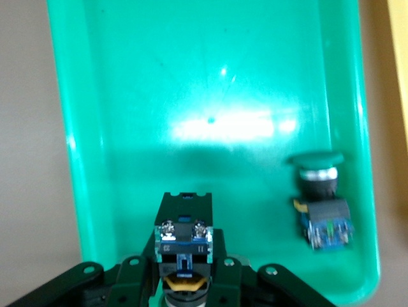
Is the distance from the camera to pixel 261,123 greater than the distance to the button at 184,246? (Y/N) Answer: Y
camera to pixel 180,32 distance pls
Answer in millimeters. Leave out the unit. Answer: 225
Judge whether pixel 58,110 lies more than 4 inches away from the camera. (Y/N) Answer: Y
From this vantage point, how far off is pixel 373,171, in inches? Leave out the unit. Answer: 8.8
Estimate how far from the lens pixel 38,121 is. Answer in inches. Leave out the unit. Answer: 9.3
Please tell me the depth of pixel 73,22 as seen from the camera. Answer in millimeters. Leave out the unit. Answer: 221
